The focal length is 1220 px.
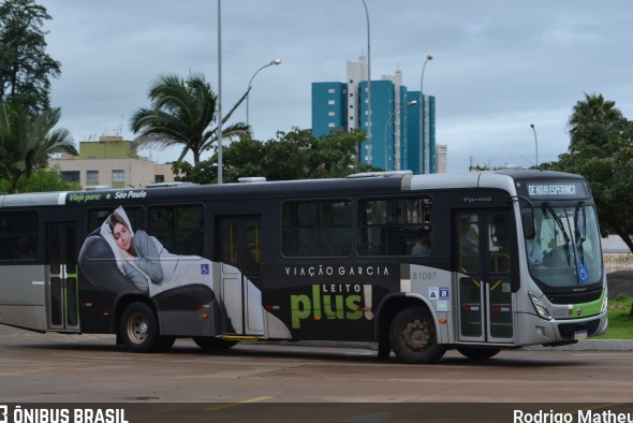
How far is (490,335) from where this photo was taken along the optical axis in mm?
19352

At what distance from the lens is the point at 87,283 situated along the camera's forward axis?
81.5 ft

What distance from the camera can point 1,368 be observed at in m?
20.4

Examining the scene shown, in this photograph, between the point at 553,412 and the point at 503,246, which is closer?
the point at 553,412

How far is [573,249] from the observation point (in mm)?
19559

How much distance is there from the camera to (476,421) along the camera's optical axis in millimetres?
12392

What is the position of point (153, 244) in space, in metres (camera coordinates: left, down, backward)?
(3.18, 0.64, -23.86)

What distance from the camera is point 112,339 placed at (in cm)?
3006

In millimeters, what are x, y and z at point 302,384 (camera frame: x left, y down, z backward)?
(201, 2403, -16913)

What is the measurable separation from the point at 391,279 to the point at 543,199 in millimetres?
2887

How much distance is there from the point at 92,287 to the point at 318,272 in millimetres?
5682

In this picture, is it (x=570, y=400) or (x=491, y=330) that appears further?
(x=491, y=330)

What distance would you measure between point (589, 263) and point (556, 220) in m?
0.89

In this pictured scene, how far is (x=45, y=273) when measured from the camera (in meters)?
25.4

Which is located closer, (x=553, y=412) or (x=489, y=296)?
(x=553, y=412)

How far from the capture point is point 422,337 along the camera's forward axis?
20.3 m

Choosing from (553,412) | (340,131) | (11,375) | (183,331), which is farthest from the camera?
(340,131)

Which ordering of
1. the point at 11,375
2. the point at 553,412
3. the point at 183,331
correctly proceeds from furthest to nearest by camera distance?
the point at 183,331 → the point at 11,375 → the point at 553,412

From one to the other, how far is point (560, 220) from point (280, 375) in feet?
16.9

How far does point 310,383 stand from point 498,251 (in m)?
4.19

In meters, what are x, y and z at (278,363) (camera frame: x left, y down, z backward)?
(0.66, 2.65, -21.25)

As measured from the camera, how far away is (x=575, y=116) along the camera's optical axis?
73580mm

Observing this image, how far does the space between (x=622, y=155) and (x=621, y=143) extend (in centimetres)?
130
